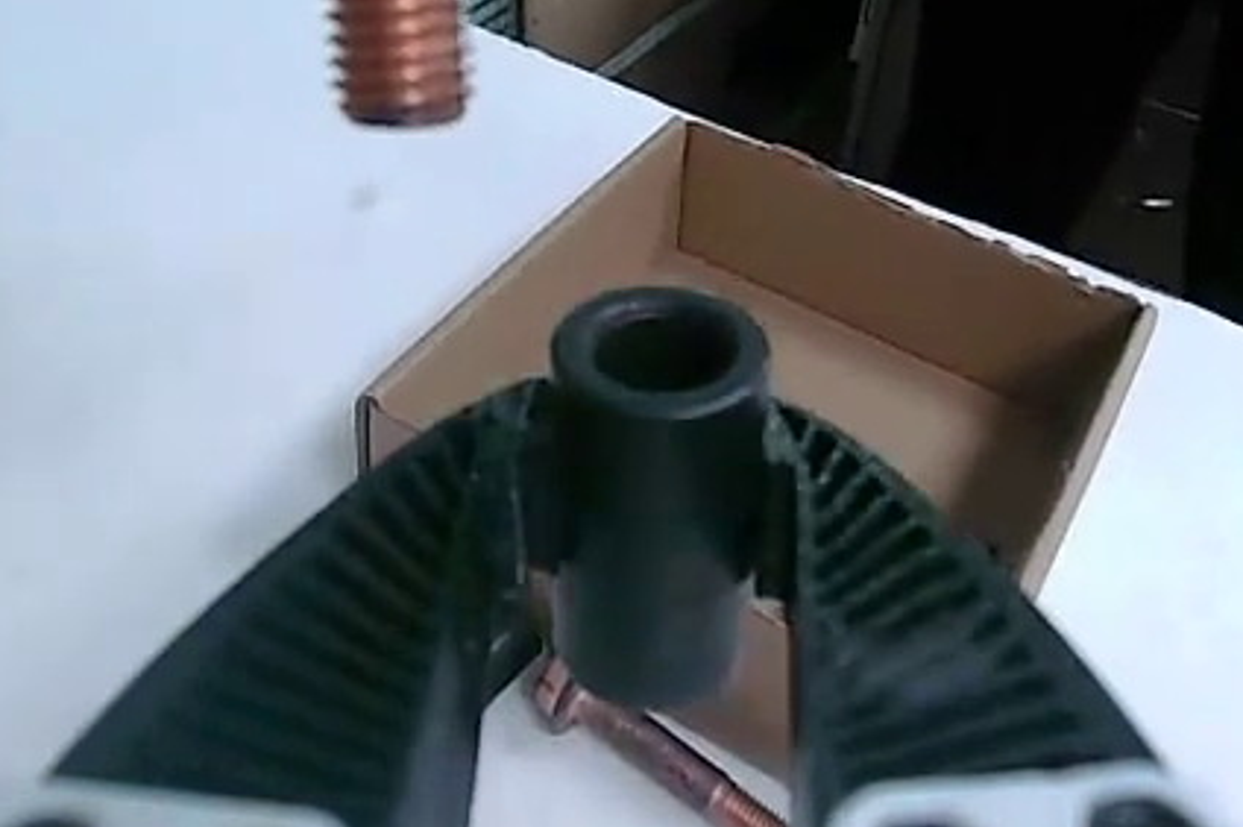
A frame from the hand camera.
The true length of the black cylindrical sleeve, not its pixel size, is 44 millimeters.
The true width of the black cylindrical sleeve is 20 millimeters.
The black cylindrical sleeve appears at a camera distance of 126 millimeters.
